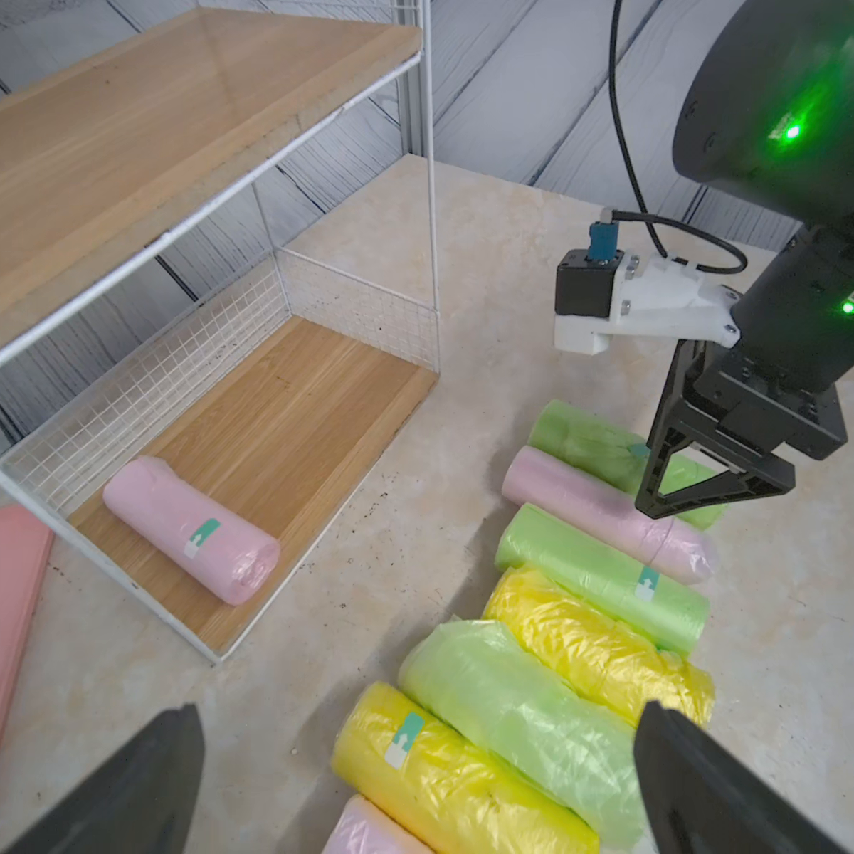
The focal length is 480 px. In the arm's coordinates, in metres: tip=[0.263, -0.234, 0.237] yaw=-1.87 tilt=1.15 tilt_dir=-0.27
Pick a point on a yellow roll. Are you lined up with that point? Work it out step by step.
Yellow roll: at (443, 769)
Spot straight below the gripper: (430, 807)
Error right in the image ~ 0.008 m
Error up in the image ~ 0.016 m
Image right, in the arm's axes = (cos(yaw), sin(yaw)) = (cos(-1.87), sin(-1.87)) = (-0.295, -0.956)
Image up, in the arm's axes = (-sin(yaw), cos(yaw)) = (0.956, -0.295)
Move = error right * image right + error up * image up = 0.008 * (-0.295, -0.956) + 0.016 * (0.956, -0.295) = (0.013, -0.012) m
Target = tip + move = (0.263, -0.234) + (0.013, -0.012) = (0.276, -0.246) m
Length of the move = sqrt(0.013**2 + (-0.012)**2) = 0.018 m
Lined up (within 0.02 m)? 0.018 < 0.02, so yes
